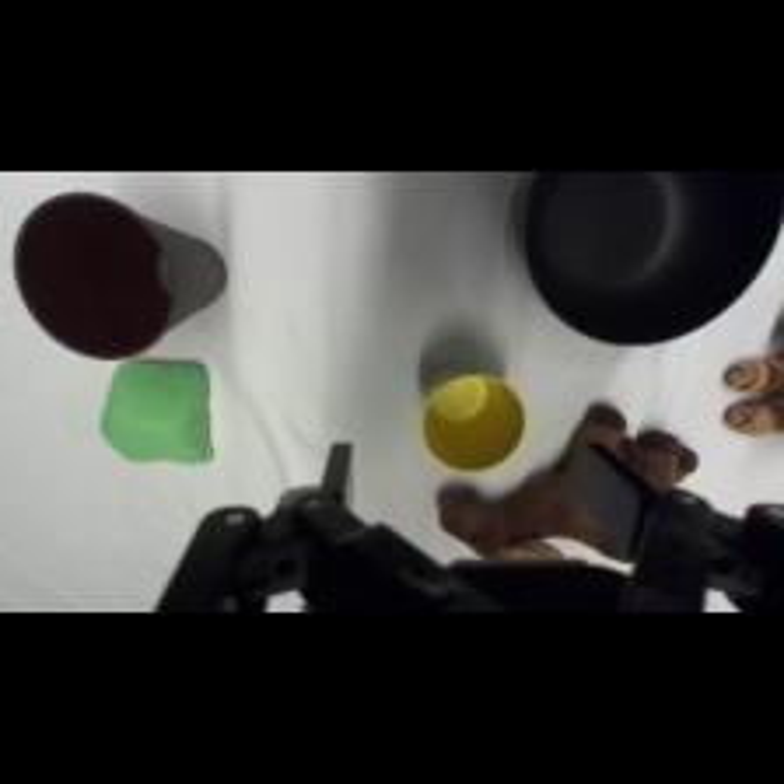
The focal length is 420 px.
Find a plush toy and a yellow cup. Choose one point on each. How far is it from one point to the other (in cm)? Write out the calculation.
Plush toy: pixel (554, 502), depth ≈ 37.4 cm
Yellow cup: pixel (474, 421), depth ≈ 38.4 cm
Offset in the image plane ≈ 9.9 cm
Depth offset = 38.4 − 37.4 = 1.0 cm
Distance = √(offset in the image plane² + depth offset²) = √(9.9² + 1.0²) = 10.0 cm
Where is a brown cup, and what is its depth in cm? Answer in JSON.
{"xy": [110, 271], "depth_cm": 31.3}
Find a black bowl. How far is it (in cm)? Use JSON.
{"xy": [652, 250], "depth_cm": 35.1}
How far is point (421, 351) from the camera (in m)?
0.384
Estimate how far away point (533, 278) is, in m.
0.304
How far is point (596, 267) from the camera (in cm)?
35.6
